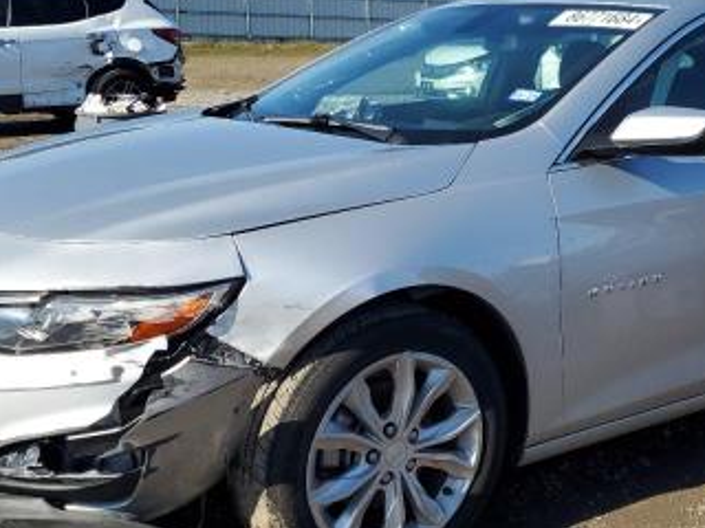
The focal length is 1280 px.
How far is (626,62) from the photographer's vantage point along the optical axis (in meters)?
4.00

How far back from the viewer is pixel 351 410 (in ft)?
11.0

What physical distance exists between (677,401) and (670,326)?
0.96ft

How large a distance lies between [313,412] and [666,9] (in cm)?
198

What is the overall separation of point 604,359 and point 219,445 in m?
1.27

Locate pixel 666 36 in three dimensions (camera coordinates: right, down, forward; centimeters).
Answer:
(103, -75, 412)

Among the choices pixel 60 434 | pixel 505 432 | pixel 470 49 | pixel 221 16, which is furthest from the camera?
pixel 221 16

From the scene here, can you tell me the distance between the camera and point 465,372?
3477 mm

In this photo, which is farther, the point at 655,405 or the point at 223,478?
the point at 655,405

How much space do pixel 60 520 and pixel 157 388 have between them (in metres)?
0.39

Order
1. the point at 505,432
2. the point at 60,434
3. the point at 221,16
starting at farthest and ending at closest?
the point at 221,16
the point at 505,432
the point at 60,434

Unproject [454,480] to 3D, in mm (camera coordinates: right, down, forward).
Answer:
(287, 608, 3569)

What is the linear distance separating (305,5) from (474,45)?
35424mm

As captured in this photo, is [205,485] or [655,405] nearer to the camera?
[205,485]

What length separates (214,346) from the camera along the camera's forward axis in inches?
122

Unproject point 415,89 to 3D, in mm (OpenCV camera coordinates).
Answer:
(215, -598, 4348)

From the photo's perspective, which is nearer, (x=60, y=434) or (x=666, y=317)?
(x=60, y=434)

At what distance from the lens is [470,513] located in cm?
359

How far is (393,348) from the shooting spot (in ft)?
10.9

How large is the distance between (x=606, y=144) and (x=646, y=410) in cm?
87

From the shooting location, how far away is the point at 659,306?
3892 millimetres

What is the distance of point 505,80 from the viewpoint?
4.13 meters

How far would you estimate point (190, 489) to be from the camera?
10.4 ft
